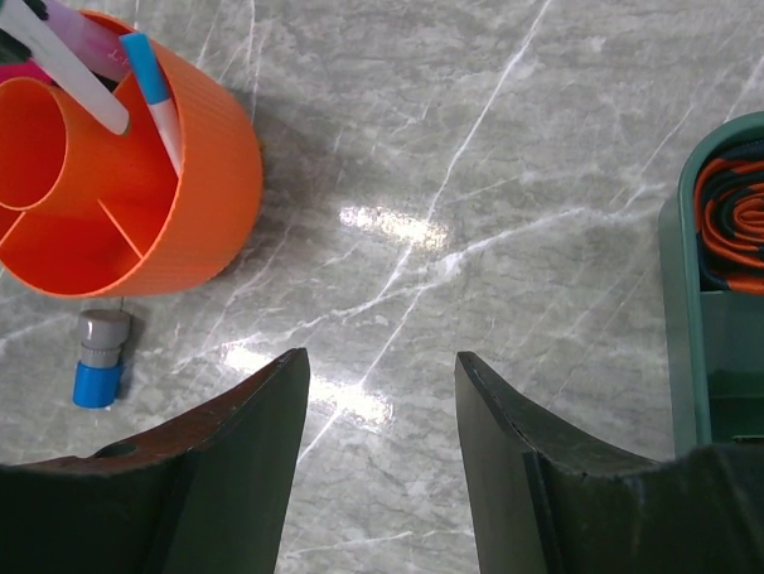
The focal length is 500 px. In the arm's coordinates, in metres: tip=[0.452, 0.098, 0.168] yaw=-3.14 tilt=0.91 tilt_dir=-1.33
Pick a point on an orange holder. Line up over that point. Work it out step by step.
Orange holder: pixel (91, 215)
Where the gripper would land: (465, 330)
Error right in the picture ≈ -0.179 m
Error up in the picture ≈ 0.062 m
Picture right, in the arm's axes = (cos(yaw), sin(yaw)) = (cos(-3.14), sin(-3.14)) = (-1.000, -0.002)
Picture up, in the arm's axes = (-sin(yaw), cos(yaw)) = (0.002, -1.000)
Move = error right × picture right + error up × picture up = -0.179 × (-1.000, -0.002) + 0.062 × (0.002, -1.000) = (0.179, -0.062) m
New position = tip + move = (0.452, 0.098) + (0.179, -0.062) = (0.631, 0.036) m
Length of the move = √(0.179² + (-0.062)²) = 0.189 m
Lined up before moving (within 0.02 m)? 0.189 ≥ 0.02, so no
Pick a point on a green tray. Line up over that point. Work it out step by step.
Green tray: pixel (728, 337)
Where the gripper would land: (465, 330)
Error right in the picture ≈ 0.136 m
Error up in the picture ≈ -0.001 m
Picture right, in the arm's axes = (cos(yaw), sin(yaw)) = (cos(-3.14), sin(-3.14)) = (-1.000, -0.002)
Picture up, in the arm's axes = (-sin(yaw), cos(yaw)) = (0.002, -1.000)
Move = error right × picture right + error up × picture up = 0.136 × (-1.000, -0.002) + (-0.001) × (0.002, -1.000) = (-0.136, 0.001) m
New position = tip + move = (0.452, 0.098) + (-0.136, 0.001) = (0.316, 0.099) m
Length of the move = √((-0.136)² + 0.001²) = 0.136 m
Lined up before moving (within 0.02 m)? 0.136 ≥ 0.02, so no
